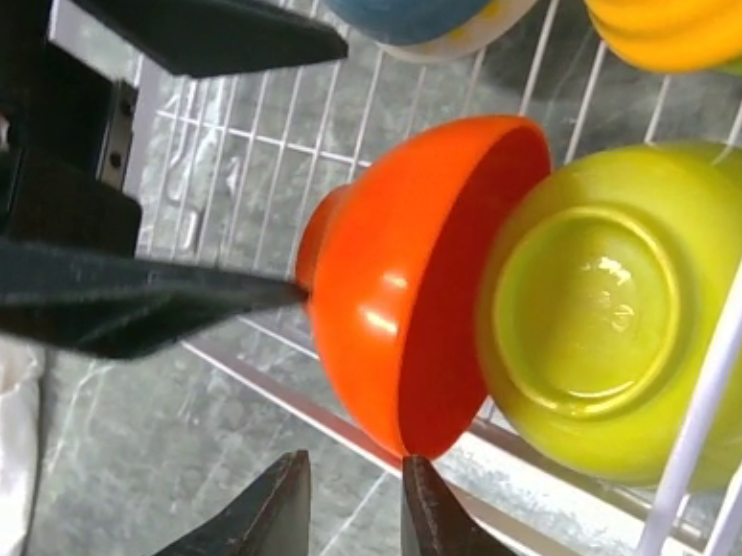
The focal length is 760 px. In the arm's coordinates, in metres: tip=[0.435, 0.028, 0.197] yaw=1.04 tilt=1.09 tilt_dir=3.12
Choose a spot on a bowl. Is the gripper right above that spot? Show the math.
Bowl: at (395, 246)
Spot straight below the gripper: (581, 443)
Error right in the picture ≈ -0.030 m
Error up in the picture ≈ 0.054 m
Picture right, in the arm's axes = (cos(yaw), sin(yaw)) = (cos(1.04), sin(1.04)) = (0.506, 0.862)
Picture up, in the arm's axes = (-sin(yaw), cos(yaw)) = (-0.862, 0.506)
Move = error right * picture right + error up * picture up = -0.030 * (0.506, 0.862) + 0.054 * (-0.862, 0.506) = (-0.062, 0.001) m
Target = tip + move = (0.435, 0.028) + (-0.062, 0.001) = (0.373, 0.029) m
Distance to move = sqrt((-0.062)^2 + 0.001^2) = 0.062 m
Lined up (within 0.02 m)? 0.062 >= 0.02, so no
